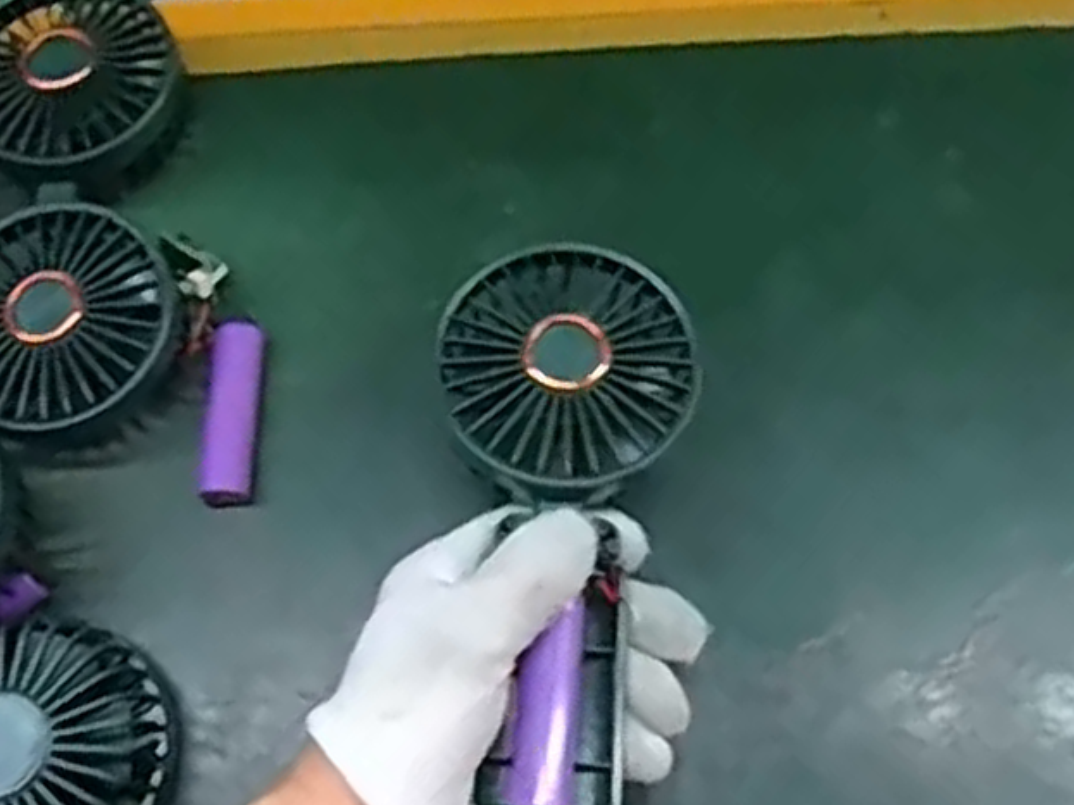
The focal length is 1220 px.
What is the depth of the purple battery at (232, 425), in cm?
45.3
